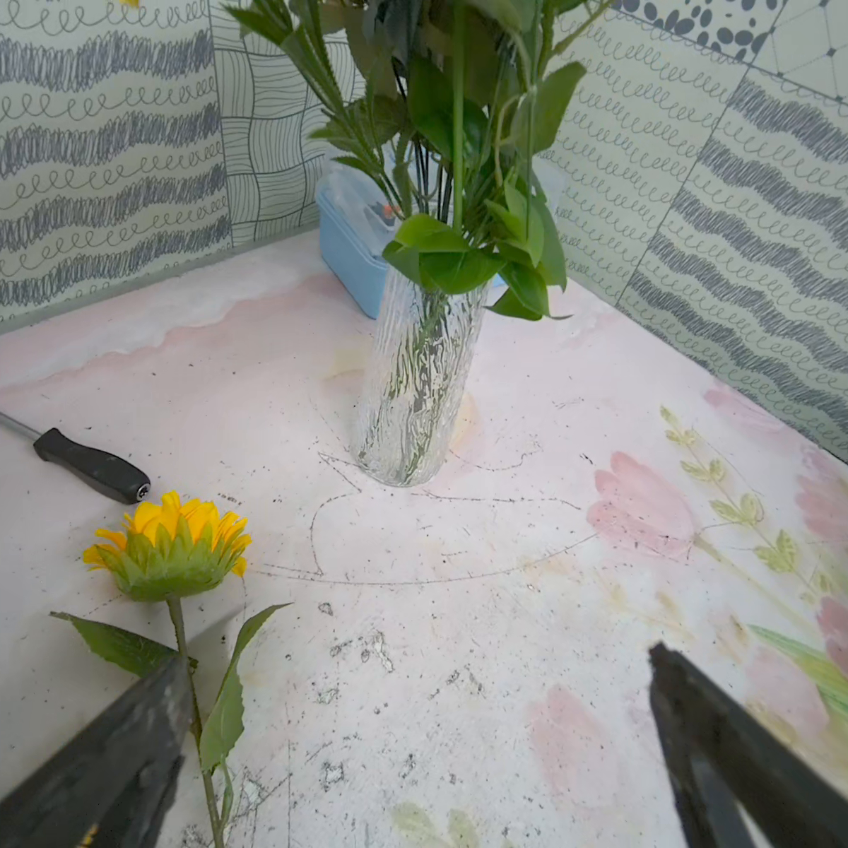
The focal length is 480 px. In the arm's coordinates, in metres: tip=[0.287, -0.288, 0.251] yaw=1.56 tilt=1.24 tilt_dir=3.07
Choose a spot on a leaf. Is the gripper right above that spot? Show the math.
Leaf: pixel (220, 734)
Where the gripper would land: (349, 821)
Gap right in the picture ≈ -0.074 m
Gap up in the picture ≈ 0.031 m
Picture right, in the arm's axes = (cos(yaw), sin(yaw)) = (cos(1.56), sin(1.56)) = (0.011, 1.000)
Picture up, in the arm's axes = (-sin(yaw), cos(yaw)) = (-1.000, 0.011)
Move = gap right · picture right + gap up · picture up = -0.074 · (0.011, 1.000) + 0.031 · (-1.000, 0.011) = (-0.032, -0.074) m
Target = tip + move = (0.287, -0.288) + (-0.032, -0.074) = (0.255, -0.362) m
Distance to move = √((-0.032)² + (-0.074)²) = 0.081 m
Lined up (within 0.02 m)? 0.081 ≥ 0.02, so no
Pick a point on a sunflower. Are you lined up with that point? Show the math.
Sunflower: pixel (178, 549)
Where the gripper would land: (349, 821)
Gap right in the picture ≈ -0.115 m
Gap up in the picture ≈ 0.110 m
Picture right, in the arm's axes = (cos(yaw), sin(yaw)) = (cos(1.56), sin(1.56)) = (0.011, 1.000)
Picture up, in the arm's axes = (-sin(yaw), cos(yaw)) = (-1.000, 0.011)
Move = gap right · picture right + gap up · picture up = -0.115 · (0.011, 1.000) + 0.110 · (-1.000, 0.011) = (-0.111, -0.114) m
Target = tip + move = (0.287, -0.288) + (-0.111, -0.114) = (0.176, -0.402) m
Distance to move = √((-0.111)² + (-0.114)²) = 0.159 m
Lined up (within 0.02 m)? 0.159 ≥ 0.02, so no
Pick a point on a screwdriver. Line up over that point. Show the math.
Screwdriver: pixel (107, 472)
Where the gripper would land: (349, 821)
Gap right in the picture ≈ -0.191 m
Gap up in the picture ≈ 0.176 m
Picture right, in the arm's axes = (cos(yaw), sin(yaw)) = (cos(1.56), sin(1.56)) = (0.011, 1.000)
Picture up, in the arm's axes = (-sin(yaw), cos(yaw)) = (-1.000, 0.011)
Move = gap right · picture right + gap up · picture up = -0.191 · (0.011, 1.000) + 0.176 · (-1.000, 0.011) = (-0.178, -0.189) m
Target = tip + move = (0.287, -0.288) + (-0.178, -0.189) = (0.109, -0.477) m
Distance to move = √((-0.178)² + (-0.189)²) = 0.260 m
Lined up already (within 0.02 m)? 0.260 ≥ 0.02, so no
